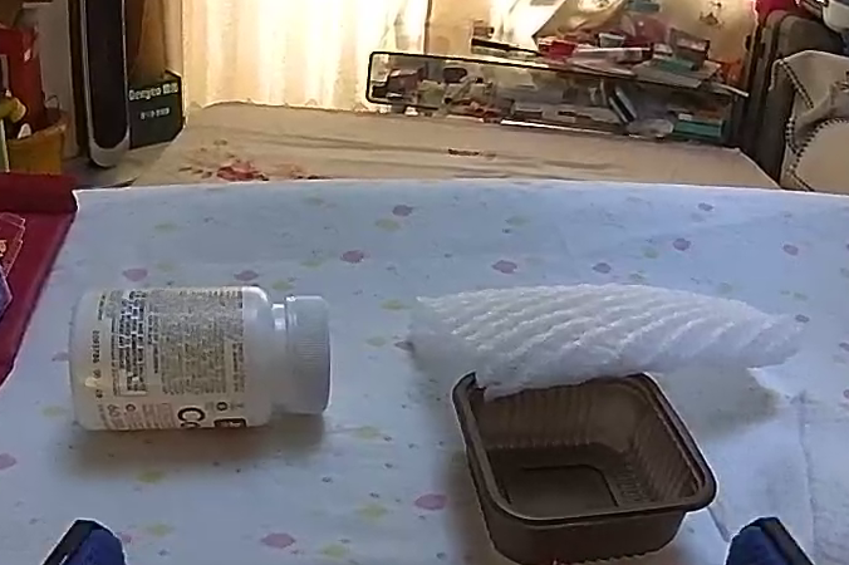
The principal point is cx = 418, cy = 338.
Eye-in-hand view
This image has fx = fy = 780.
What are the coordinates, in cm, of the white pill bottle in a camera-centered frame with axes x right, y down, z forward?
(-6.7, 1.0, 23.1)
